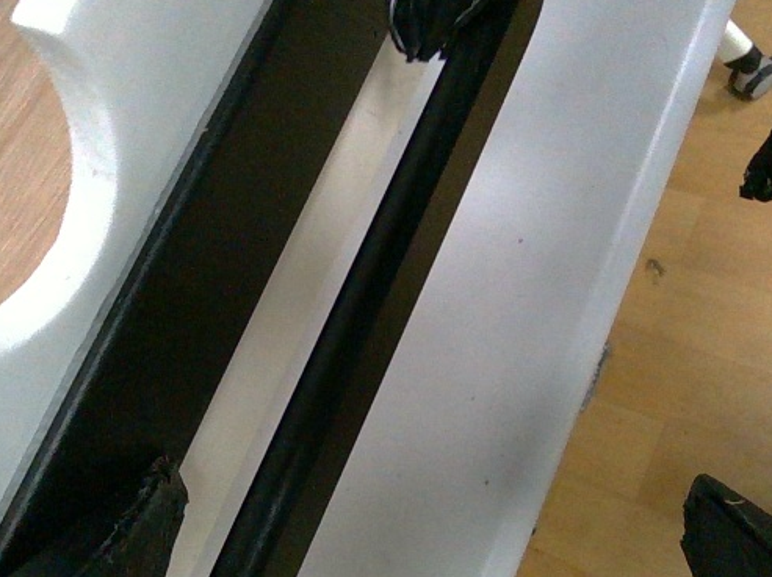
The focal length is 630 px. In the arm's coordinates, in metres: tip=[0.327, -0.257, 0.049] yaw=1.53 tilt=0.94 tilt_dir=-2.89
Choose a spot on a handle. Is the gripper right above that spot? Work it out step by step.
Handle: at (337, 377)
Spot straight below the gripper: (527, 530)
Error right in the picture ≈ -0.011 m
Error up in the picture ≈ 0.013 m
Picture right, in the arm's axes = (cos(yaw), sin(yaw)) = (cos(1.53), sin(1.53)) = (0.041, 0.999)
Picture up, in the arm's axes = (-sin(yaw), cos(yaw)) = (-0.999, 0.041)
Move = error right × picture right + error up × picture up = -0.011 × (0.041, 0.999) + 0.013 × (-0.999, 0.041) = (-0.013, -0.010) m
New position = tip + move = (0.327, -0.257) + (-0.013, -0.010) = (0.314, -0.267) m
Length of the move = √((-0.013)² + (-0.010)²) = 0.016 m
Lined up (within 0.02 m)? 0.016 < 0.02, so yes
